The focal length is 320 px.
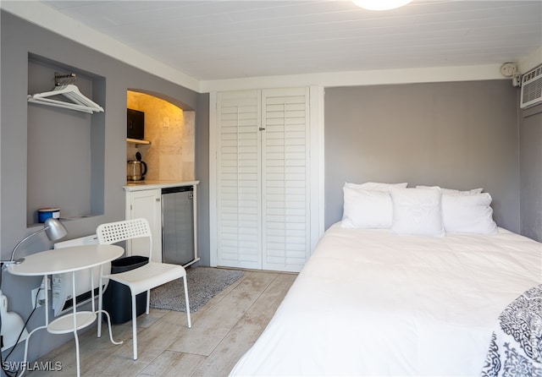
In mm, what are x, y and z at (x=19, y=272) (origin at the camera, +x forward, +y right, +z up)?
(1521, -1212, -407)

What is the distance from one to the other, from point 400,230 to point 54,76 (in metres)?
2.81

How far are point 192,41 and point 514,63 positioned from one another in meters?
2.99

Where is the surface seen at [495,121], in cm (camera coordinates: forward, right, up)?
(311, 222, 66)

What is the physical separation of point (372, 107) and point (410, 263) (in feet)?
6.88

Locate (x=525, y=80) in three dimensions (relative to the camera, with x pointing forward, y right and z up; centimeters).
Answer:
(287, 232, 98)

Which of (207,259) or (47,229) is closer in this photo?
(47,229)

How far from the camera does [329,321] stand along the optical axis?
1.17m

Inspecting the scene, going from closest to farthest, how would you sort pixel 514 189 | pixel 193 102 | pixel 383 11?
pixel 383 11 < pixel 514 189 < pixel 193 102

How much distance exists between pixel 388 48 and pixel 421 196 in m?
1.30

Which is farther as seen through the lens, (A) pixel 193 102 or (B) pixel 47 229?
(A) pixel 193 102

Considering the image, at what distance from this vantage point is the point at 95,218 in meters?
2.39

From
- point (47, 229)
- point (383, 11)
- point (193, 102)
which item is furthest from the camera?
point (193, 102)

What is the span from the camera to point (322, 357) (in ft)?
3.65

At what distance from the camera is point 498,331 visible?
1.08m

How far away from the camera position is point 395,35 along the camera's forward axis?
2.44 m

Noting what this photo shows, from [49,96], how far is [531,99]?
384 centimetres

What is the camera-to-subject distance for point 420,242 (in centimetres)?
225

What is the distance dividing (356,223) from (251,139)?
5.18 ft

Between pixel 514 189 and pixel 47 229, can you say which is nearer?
pixel 47 229

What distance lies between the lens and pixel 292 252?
142 inches

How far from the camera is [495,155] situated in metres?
3.12

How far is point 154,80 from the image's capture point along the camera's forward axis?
3.04 m
